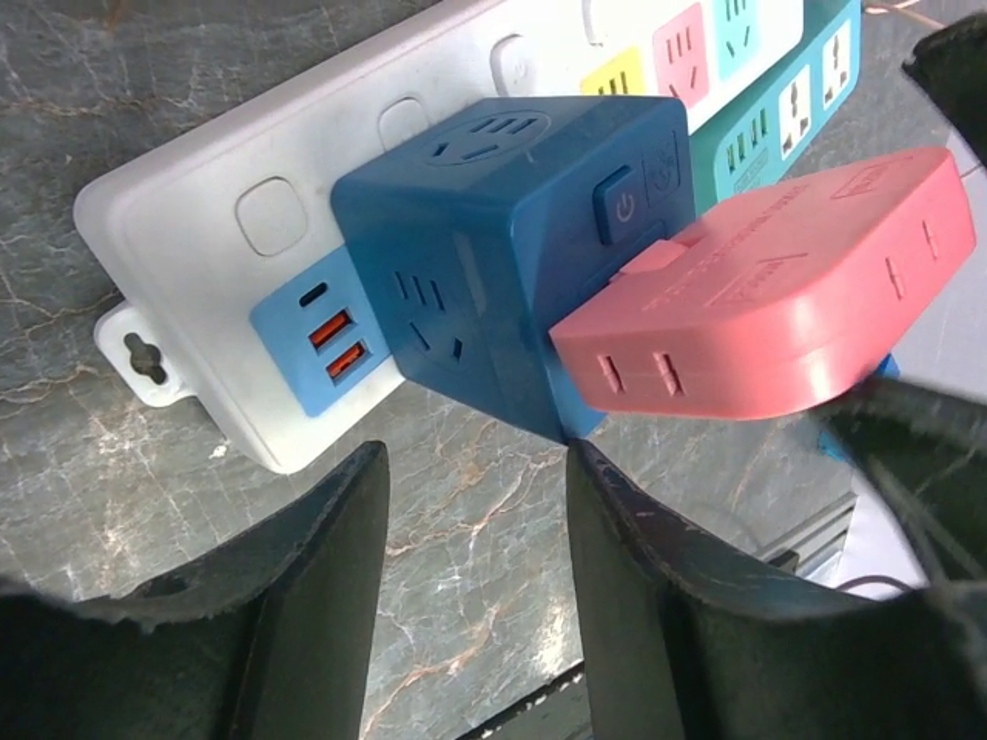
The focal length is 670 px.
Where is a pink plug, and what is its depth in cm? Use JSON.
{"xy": [759, 309], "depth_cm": 9.1}
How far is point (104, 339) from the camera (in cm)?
15.0
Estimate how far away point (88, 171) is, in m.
0.14
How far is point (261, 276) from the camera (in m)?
0.15
